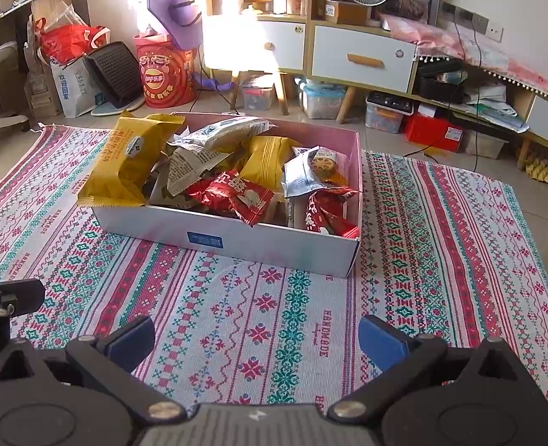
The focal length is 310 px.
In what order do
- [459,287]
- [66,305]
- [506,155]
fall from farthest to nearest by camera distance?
[506,155]
[459,287]
[66,305]

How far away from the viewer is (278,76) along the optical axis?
3.681ft

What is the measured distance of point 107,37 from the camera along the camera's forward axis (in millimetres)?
1203

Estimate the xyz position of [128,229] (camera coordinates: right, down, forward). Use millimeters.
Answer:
(-140, 5, 281)

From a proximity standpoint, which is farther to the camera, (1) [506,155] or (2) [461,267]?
(1) [506,155]

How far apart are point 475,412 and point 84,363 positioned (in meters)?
0.092

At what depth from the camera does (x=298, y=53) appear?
1023 mm

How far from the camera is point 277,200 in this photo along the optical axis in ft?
0.959

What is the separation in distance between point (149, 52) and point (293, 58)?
600 mm

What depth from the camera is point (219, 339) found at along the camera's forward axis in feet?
0.702

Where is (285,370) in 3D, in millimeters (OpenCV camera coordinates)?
(9, 101, 200)

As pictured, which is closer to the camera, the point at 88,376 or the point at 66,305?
the point at 88,376

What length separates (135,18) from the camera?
3.925 ft

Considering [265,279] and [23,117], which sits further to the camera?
[23,117]

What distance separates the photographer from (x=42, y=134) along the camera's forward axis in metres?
0.436

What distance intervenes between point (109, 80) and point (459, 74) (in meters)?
1.419

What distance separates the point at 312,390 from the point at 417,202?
25.6 cm

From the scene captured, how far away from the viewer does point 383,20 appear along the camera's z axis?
3.090ft

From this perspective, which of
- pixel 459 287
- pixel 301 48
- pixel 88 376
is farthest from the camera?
pixel 301 48

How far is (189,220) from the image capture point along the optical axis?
0.251 meters

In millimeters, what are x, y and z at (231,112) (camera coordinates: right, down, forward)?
(-164, -438, 1189)

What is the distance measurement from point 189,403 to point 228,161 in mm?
224

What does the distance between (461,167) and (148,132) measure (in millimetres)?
1154
